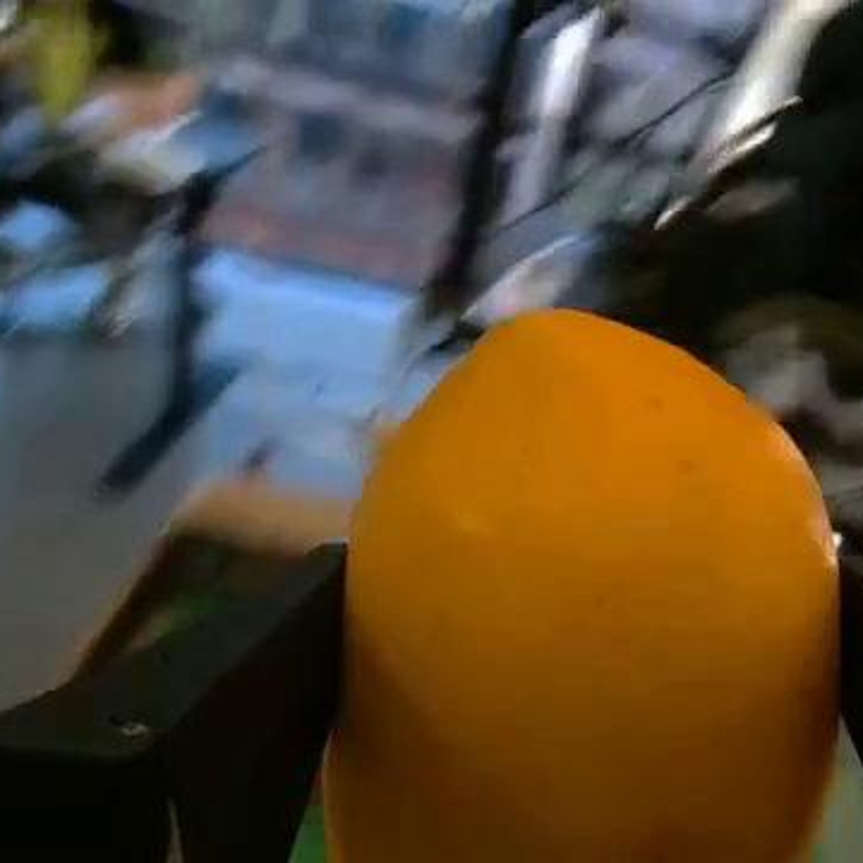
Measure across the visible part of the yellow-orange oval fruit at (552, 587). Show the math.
True size ~ 5.8 cm
Endpoints: (348, 587), (835, 587)
Size in the image = 835 - 348 = 487 px
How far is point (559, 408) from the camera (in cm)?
9.0
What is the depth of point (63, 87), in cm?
170.6
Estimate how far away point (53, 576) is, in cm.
159.3
